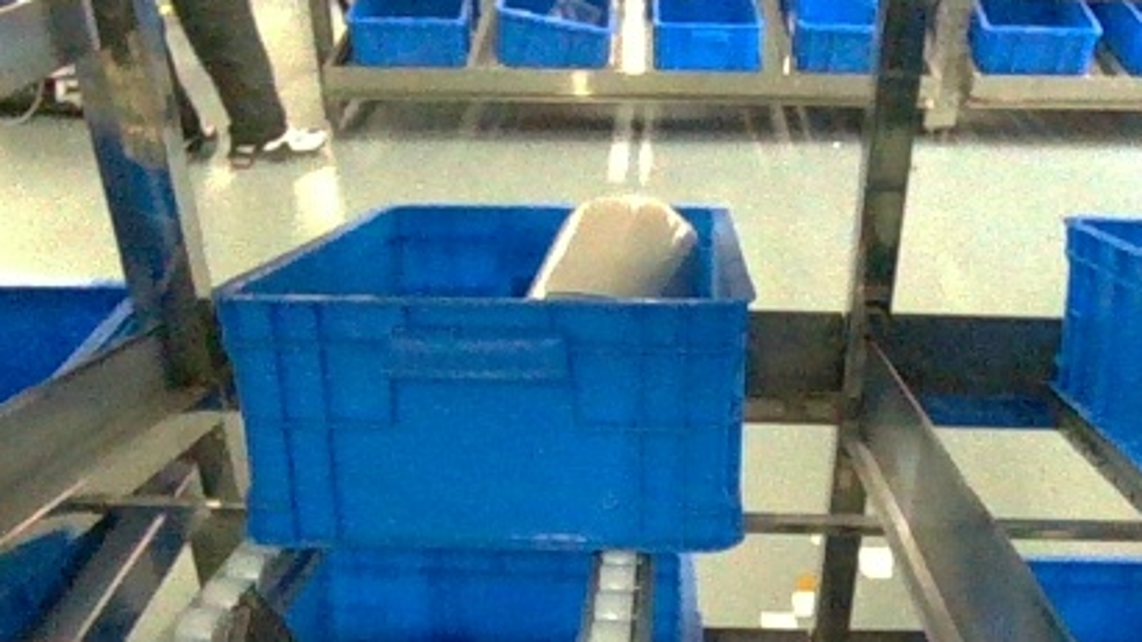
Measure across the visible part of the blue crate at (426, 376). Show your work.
True size ≈ 30.3 cm
Edge pixels: (236, 375), (742, 379)
Size in the image = √((742 − 236)² + (379 − 375)²) = 506 px
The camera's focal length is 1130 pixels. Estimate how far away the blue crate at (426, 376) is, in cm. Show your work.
Depth = focal length × true size ÷ size in the image = 1130 × 30.3 ÷ 506 = 67.7 cm
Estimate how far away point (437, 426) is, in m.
0.678
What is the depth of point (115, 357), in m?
0.954
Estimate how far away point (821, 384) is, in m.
1.082
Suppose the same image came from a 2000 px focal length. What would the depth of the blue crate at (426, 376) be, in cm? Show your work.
Depth = focal length × true size ÷ size in the image = 2000 × 30.3 ÷ 506 = 119.8 cm
